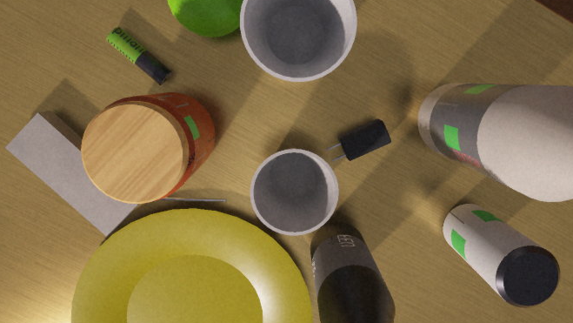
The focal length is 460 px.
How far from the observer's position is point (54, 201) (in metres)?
0.486

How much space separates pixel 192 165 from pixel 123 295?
21.5 cm

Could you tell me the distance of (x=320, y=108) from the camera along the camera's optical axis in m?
0.469

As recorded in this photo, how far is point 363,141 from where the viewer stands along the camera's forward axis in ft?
1.465

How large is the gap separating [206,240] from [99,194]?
0.115 meters

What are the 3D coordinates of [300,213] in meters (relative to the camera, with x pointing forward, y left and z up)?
(0.442, -0.014, -0.050)

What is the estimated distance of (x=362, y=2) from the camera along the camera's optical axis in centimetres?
45.0

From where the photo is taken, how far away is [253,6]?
14.45 inches

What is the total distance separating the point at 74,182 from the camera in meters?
0.456

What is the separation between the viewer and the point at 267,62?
0.379 metres

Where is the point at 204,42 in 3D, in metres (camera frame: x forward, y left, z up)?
(0.457, 0.081, 0.119)

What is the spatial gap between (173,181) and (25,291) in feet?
0.904

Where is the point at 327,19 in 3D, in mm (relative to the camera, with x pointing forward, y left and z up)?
(424, -38, 133)

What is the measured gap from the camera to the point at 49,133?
44.7 centimetres

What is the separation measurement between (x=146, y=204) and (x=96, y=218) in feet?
0.161

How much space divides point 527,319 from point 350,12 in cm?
40.2

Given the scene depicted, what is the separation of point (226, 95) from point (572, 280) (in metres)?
0.433

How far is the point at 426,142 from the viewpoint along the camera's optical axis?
465 millimetres
